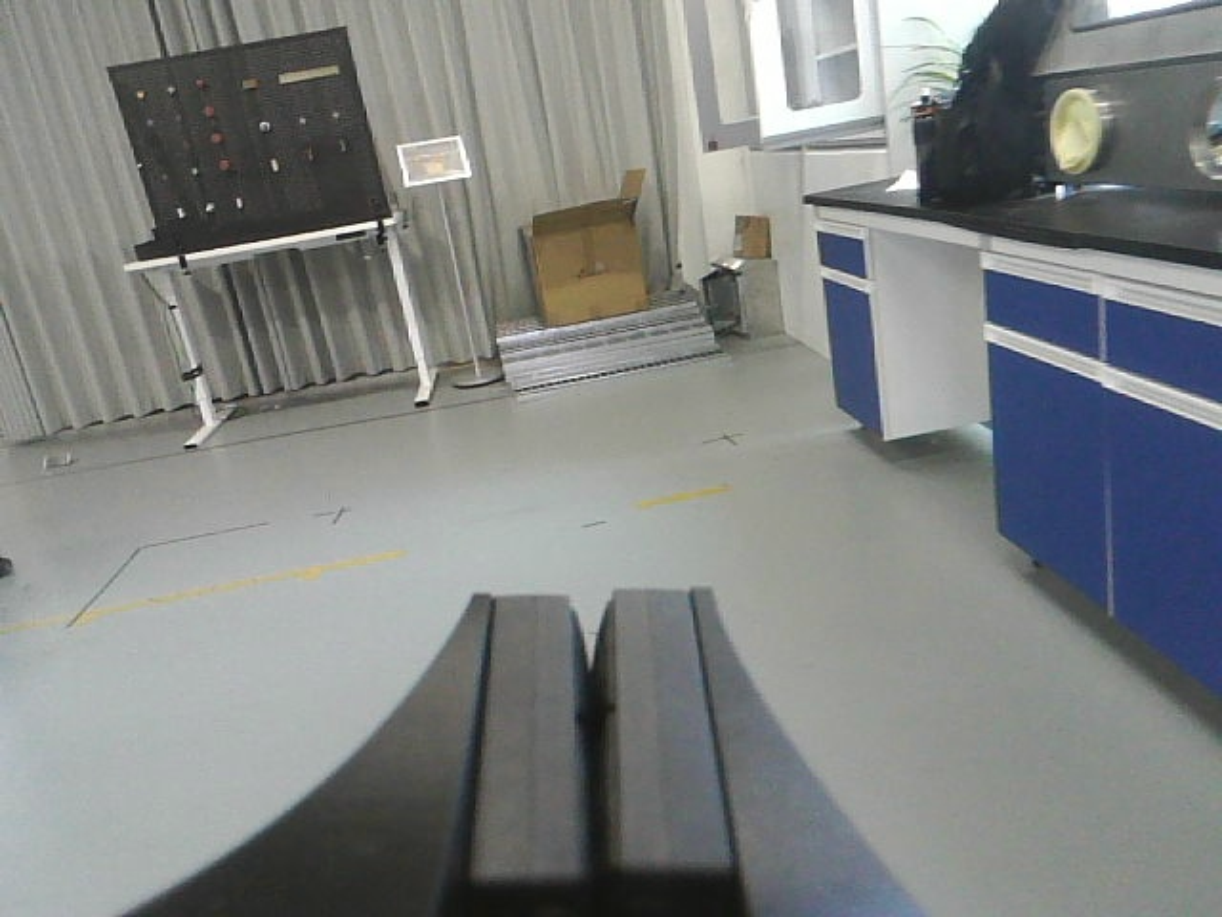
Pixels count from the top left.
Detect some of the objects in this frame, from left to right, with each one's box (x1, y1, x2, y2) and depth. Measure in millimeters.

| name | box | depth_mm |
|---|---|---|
| gray curtain | [0, 0, 678, 432] | 4710 |
| black pegboard | [109, 29, 390, 258] | 3954 |
| sign stand | [397, 136, 504, 388] | 4233 |
| stack of metal panels | [496, 288, 722, 394] | 4310 |
| cardboard box | [531, 170, 647, 325] | 4336 |
| cardboard box | [733, 216, 771, 260] | 4398 |
| blue and white cabinet | [817, 208, 989, 439] | 2513 |
| green plant | [890, 17, 964, 101] | 2762 |
| black backpack | [918, 0, 1062, 204] | 1894 |
| blue and white cabinet | [981, 254, 1222, 692] | 1524 |
| round beige object | [1048, 88, 1107, 176] | 1711 |

